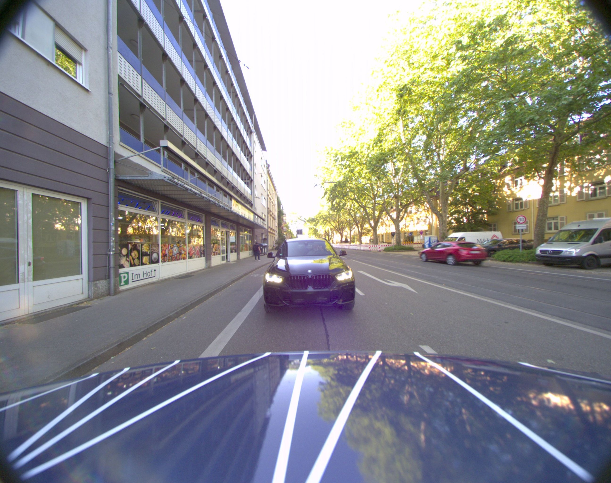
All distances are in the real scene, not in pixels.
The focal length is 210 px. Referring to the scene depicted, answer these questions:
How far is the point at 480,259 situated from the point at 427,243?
19526 millimetres

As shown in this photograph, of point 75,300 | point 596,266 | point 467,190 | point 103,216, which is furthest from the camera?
point 467,190

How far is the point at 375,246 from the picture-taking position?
38.5 meters

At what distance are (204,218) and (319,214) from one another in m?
65.2

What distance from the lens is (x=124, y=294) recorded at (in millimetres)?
6291

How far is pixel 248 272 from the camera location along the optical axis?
38.3 feet

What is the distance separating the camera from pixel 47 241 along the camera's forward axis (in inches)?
174

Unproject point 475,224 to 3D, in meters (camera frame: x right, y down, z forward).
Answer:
(23.12, -2.62, 29.40)

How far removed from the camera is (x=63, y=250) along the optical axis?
15.5ft

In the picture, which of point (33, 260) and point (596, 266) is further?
point (596, 266)

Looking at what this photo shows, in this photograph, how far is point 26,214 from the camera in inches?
160

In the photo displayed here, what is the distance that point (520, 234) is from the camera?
26.9 meters

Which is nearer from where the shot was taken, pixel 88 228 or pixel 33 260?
pixel 33 260

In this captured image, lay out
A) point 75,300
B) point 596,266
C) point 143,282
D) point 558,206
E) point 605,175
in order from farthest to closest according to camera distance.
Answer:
point 558,206
point 605,175
point 596,266
point 143,282
point 75,300

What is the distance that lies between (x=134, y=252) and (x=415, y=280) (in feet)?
33.5

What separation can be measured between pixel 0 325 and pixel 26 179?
2.60m

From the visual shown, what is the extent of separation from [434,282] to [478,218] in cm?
3309

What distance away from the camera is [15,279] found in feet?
12.7

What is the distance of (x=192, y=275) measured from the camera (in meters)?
10.2

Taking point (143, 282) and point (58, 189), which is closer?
point (58, 189)

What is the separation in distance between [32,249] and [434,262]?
1725cm

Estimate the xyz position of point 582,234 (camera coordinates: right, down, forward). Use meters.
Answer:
(16.21, -0.57, 12.63)

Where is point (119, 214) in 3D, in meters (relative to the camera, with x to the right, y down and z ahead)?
(-5.37, -0.84, 6.15)
